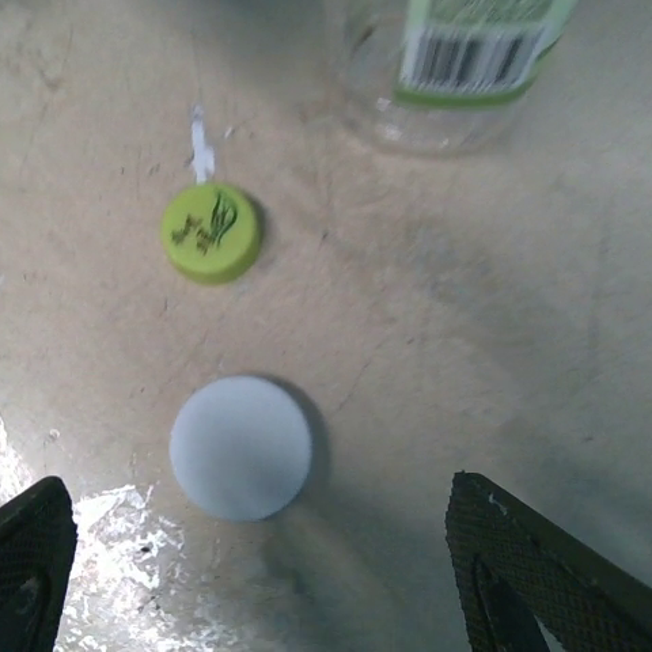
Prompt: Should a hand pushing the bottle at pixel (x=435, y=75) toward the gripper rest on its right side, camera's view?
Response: yes

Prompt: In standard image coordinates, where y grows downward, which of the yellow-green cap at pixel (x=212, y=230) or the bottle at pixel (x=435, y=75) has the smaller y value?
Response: the bottle

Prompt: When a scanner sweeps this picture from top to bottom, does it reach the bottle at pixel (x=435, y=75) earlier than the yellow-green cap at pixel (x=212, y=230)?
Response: yes

